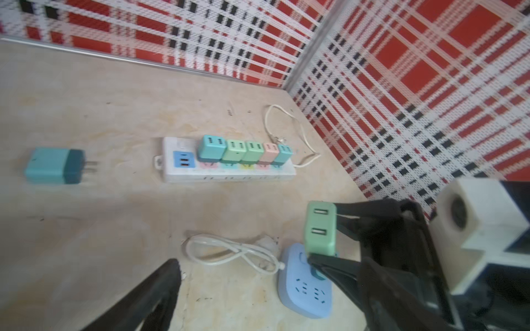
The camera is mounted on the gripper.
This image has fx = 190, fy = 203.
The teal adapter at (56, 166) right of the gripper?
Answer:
no
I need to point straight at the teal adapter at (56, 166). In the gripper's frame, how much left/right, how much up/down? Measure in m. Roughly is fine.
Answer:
0.27 metres to the left, then 0.02 metres down
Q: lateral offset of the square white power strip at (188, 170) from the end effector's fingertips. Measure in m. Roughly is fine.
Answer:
0.14 metres to the left
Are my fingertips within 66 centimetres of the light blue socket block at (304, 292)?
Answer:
yes
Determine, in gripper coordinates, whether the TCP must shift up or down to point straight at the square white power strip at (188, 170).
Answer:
down
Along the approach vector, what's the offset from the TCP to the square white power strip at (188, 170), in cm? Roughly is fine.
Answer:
~22 centimetres
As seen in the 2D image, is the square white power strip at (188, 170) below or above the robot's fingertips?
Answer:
above
